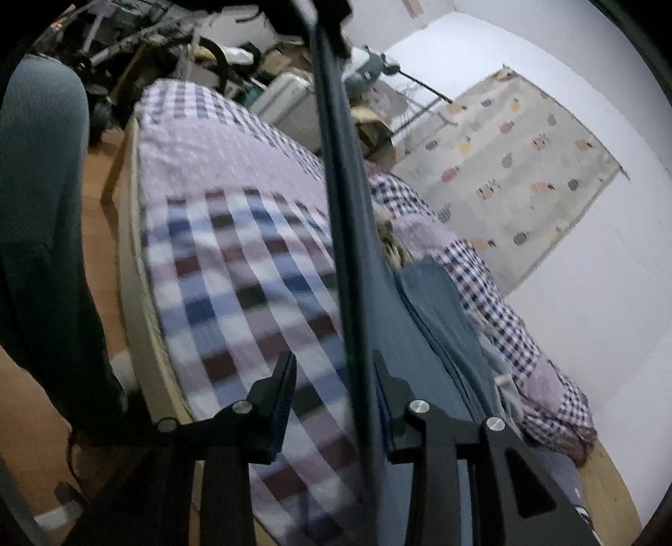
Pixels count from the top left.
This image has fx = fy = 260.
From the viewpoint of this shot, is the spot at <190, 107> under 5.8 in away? No
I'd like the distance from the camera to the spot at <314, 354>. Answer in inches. 8.4 in
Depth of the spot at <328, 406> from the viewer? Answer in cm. 18.8 cm
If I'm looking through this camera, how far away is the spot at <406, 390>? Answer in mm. 88 mm
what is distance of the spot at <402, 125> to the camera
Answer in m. 1.431 m
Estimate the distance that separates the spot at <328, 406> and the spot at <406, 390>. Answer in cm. 11.8 cm
